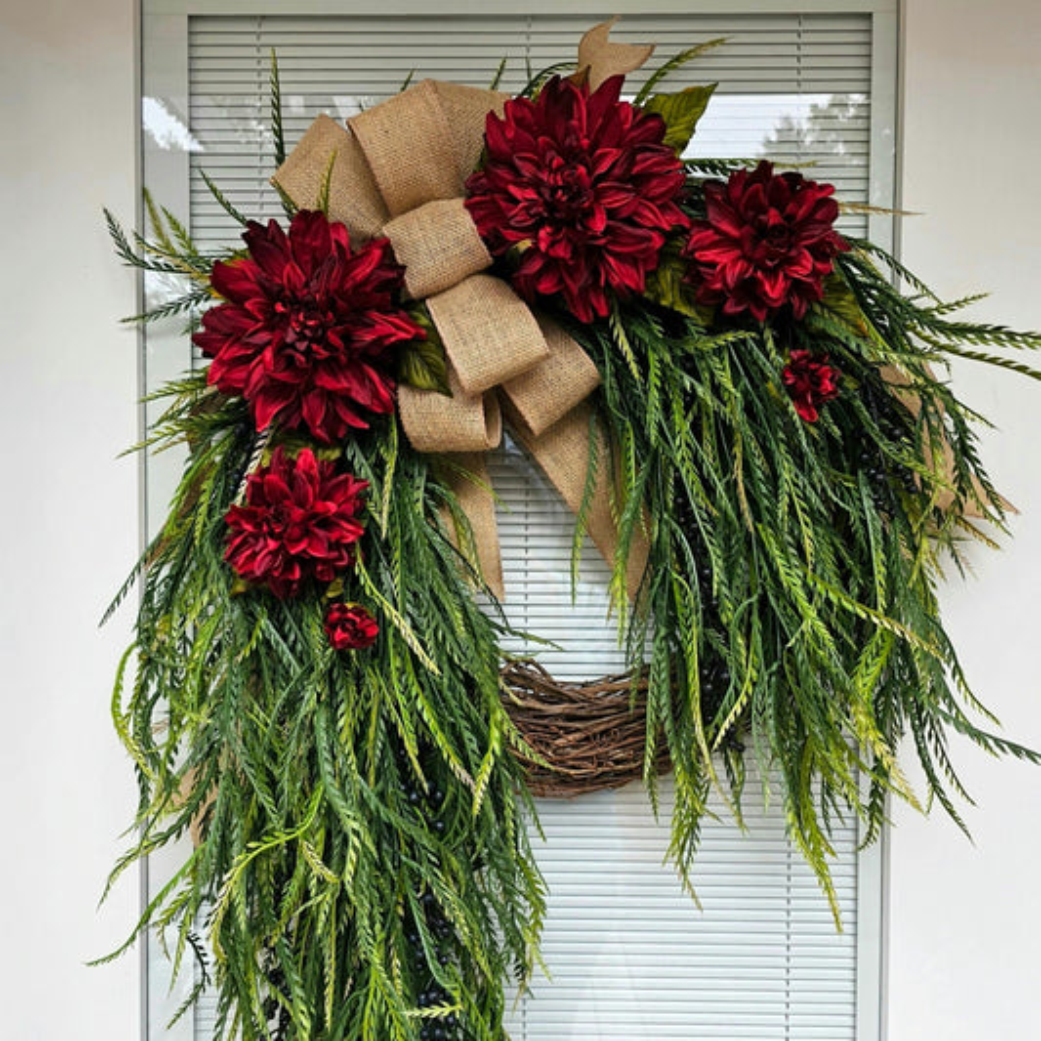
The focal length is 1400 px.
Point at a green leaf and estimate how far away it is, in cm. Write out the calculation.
Location: (424, 358)
Opposite edges: (420, 305), (428, 389)
Size in pixels = sqrt((428 - 420)^2 + (389 - 305)^2) = 84 px
True size ≈ 6.3 cm
Depth = focal length * true size / size in pixels = 1400 * 6.3 / 84 = 105.0 cm
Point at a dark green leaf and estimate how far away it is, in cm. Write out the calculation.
Location: (674, 286)
Opposite edges: (661, 256), (702, 323)
Size in pixels = sqrt((702 - 661)^2 + (323 - 256)^2) = 79 px
True size ≈ 5.9 cm
Depth = focal length * true size / size in pixels = 1400 * 5.9 / 79 = 104.6 cm
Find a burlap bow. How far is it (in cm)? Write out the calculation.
Location: (469, 301)
Opposite edges: (395, 98), (629, 590)
Size in pixels = sqrt((629 - 395)^2 + (590 - 98)^2) = 545 px
True size ≈ 41.0 cm
Depth = focal length * true size / size in pixels = 1400 * 41.0 / 545 = 105.3 cm
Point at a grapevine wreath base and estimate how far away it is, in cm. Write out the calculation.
Location: (577, 731)
Opposite edges: (504, 698), (666, 768)
Size in pixels = sqrt((666 - 504)^2 + (768 - 698)^2) = 176 px
True size ≈ 14.1 cm
Depth = focal length * true size / size in pixels = 1400 * 14.1 / 176 = 112.2 cm
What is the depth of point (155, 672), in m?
1.08
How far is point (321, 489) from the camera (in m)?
1.02
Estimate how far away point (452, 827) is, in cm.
104.2
